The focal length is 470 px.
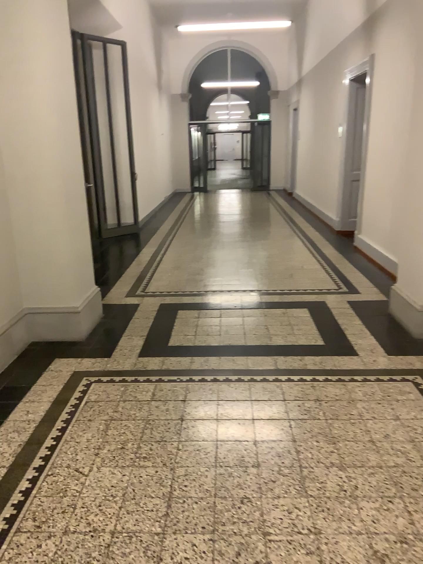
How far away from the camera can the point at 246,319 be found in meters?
4.11

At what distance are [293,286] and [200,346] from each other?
167cm

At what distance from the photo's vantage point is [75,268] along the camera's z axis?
3.86 m

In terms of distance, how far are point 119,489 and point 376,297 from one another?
10.9 feet

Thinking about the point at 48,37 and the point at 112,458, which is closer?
the point at 112,458

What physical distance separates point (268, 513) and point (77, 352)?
2069 mm

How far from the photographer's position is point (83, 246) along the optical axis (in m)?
4.00

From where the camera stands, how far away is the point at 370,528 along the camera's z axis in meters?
1.87

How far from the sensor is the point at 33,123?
3.33m

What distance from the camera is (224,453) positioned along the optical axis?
2.33 m

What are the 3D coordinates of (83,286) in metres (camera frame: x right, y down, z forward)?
(-1.09, 0.09, 4.04)

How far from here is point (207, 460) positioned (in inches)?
90.0

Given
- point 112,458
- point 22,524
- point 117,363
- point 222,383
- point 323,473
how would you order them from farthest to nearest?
point 117,363, point 222,383, point 112,458, point 323,473, point 22,524

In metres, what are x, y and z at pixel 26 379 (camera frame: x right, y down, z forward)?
(-1.23, 0.69, 3.15)

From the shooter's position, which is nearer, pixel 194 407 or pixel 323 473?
pixel 323 473

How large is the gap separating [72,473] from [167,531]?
0.59 m

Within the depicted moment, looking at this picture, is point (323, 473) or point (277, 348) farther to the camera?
point (277, 348)

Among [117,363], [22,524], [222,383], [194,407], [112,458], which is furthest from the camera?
[117,363]

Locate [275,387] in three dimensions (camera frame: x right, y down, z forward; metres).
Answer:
(0.41, 0.71, 2.97)

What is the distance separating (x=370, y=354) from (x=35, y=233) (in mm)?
2612

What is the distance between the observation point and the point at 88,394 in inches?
116

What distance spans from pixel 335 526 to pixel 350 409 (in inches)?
35.4

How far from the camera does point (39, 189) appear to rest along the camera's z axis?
3.44 metres
